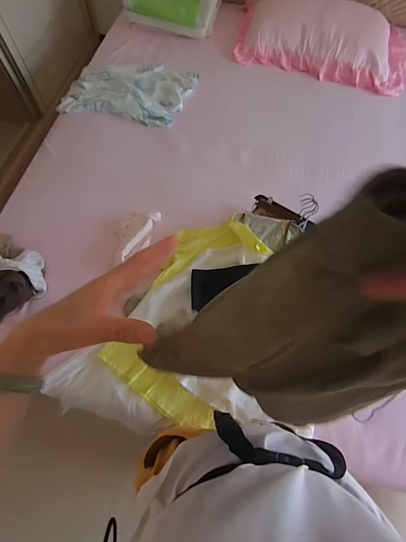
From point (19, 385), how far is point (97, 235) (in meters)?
1.090

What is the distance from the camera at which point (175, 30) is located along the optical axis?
146.8cm

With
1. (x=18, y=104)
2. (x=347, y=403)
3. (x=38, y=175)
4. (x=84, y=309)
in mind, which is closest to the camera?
(x=347, y=403)

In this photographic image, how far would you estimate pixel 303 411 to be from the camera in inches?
10.85

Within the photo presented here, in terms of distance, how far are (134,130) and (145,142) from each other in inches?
2.55

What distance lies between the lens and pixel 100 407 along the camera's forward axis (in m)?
0.853

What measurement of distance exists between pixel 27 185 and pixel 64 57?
3.852 ft

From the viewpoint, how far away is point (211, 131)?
4.098 feet

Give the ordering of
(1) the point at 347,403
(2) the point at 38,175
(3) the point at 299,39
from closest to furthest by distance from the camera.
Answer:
(1) the point at 347,403
(2) the point at 38,175
(3) the point at 299,39

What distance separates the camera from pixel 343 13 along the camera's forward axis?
1.337 m

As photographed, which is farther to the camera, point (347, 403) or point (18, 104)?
point (18, 104)

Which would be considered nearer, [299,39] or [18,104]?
[299,39]

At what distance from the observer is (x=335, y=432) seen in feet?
2.718

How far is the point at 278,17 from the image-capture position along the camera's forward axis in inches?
52.77

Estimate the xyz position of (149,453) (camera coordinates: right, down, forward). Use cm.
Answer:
(-9.0, 30.2, 51.8)

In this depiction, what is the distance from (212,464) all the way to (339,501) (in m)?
0.144

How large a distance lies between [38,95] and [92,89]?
604mm

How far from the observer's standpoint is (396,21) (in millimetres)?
1470

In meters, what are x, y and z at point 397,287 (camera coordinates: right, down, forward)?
(0.072, 0.006, 0.117)

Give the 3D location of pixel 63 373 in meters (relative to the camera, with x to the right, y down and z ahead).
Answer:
(-0.400, 0.291, 0.873)

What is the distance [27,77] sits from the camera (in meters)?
1.554

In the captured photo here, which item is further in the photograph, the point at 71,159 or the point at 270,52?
the point at 270,52

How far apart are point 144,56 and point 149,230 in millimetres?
945
